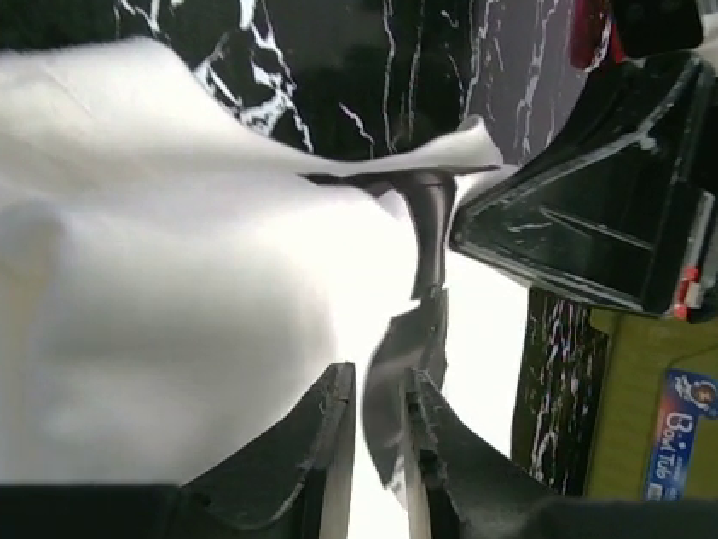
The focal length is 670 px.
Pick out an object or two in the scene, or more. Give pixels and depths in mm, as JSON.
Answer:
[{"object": "cream-white t-shirt", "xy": [128, 280], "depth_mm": 109}]

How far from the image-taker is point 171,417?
0.401ft

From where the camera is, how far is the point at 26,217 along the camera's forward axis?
0.332 feet

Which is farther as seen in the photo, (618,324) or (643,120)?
(618,324)

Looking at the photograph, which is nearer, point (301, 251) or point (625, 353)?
point (301, 251)

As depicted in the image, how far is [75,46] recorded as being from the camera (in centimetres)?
12.1

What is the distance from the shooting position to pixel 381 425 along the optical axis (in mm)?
182

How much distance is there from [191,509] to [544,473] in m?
0.516

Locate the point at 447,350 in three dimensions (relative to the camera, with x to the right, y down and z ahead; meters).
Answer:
(0.030, 0.027, 0.220)

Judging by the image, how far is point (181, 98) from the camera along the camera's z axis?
5.28 inches

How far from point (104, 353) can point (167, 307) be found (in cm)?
1.3

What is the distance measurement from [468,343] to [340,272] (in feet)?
0.329

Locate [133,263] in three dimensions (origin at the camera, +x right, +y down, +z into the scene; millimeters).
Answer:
(-36, -1, 109)

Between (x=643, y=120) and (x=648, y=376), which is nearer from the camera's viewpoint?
(x=643, y=120)

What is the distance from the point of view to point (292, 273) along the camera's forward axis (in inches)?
5.32

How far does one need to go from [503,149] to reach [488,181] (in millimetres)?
79

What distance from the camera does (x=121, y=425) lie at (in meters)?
0.115

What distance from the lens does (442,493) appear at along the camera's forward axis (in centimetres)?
8.2
